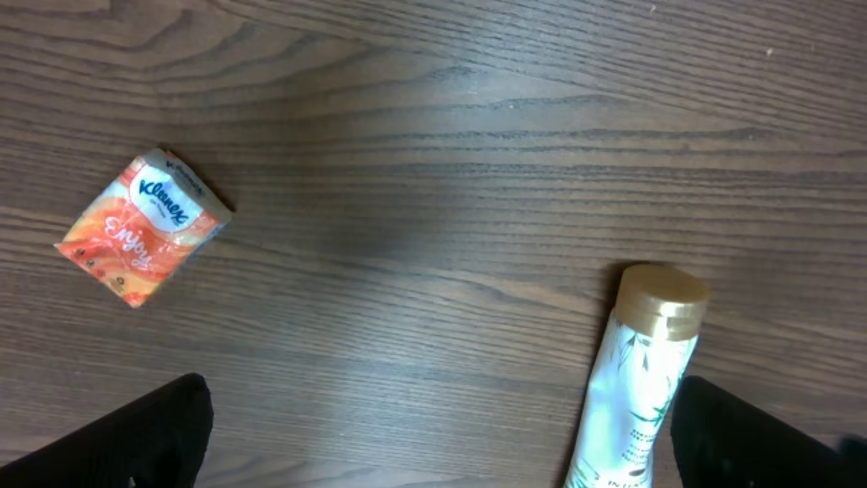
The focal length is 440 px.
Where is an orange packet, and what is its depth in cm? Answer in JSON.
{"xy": [155, 216], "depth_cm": 23.0}
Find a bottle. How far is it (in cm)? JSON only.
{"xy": [654, 323], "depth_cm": 25.1}
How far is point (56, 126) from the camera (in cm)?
23.9
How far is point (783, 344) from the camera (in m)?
0.314
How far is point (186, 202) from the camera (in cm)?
22.8
